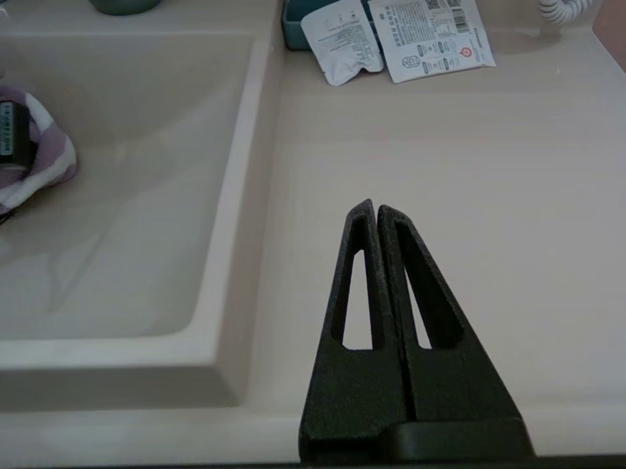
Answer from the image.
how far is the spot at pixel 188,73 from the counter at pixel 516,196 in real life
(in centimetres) 33.2 cm
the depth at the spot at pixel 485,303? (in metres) 0.276 m
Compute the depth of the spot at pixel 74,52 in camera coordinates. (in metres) 0.421 m
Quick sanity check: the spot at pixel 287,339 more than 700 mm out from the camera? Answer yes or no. no
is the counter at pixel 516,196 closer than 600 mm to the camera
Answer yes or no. yes
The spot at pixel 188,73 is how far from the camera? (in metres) 0.426 m
